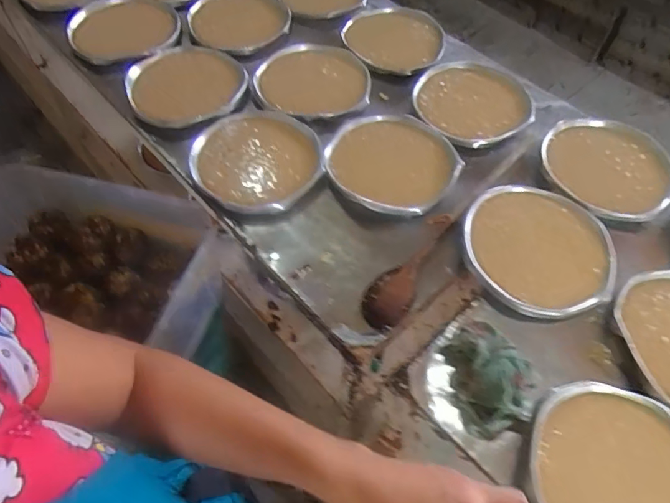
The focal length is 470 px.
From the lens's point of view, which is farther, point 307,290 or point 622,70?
point 622,70

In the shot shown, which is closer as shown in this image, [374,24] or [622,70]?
[374,24]

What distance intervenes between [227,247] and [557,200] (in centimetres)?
62.9

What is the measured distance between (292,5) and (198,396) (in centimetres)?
92.9

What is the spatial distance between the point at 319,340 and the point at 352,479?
501 mm

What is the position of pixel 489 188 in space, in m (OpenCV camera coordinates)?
(0.231, -0.094, 0.701)

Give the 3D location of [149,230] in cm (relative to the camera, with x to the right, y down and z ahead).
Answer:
(-34.4, -4.0, 86.9)

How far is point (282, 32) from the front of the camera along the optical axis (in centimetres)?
95.2

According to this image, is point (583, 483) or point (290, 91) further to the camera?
point (290, 91)

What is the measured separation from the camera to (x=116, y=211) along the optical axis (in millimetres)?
860

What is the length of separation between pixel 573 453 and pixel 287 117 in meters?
0.612

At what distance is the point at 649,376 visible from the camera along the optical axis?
54.9cm

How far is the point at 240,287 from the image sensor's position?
92.4 cm

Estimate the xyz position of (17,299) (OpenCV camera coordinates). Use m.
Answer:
(-0.176, 0.026, 0.260)

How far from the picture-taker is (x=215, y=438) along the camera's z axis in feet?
1.202

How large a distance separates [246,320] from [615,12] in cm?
213.7

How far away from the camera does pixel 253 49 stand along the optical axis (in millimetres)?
890

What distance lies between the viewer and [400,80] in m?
0.847

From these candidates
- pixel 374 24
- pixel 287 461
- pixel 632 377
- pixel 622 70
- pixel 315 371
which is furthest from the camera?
pixel 622 70

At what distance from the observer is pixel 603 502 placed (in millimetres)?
477

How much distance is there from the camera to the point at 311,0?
1031 mm

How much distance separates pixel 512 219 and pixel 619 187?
19.6cm

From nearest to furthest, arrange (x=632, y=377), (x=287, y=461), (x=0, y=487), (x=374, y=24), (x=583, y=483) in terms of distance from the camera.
(x=0, y=487), (x=287, y=461), (x=583, y=483), (x=632, y=377), (x=374, y=24)
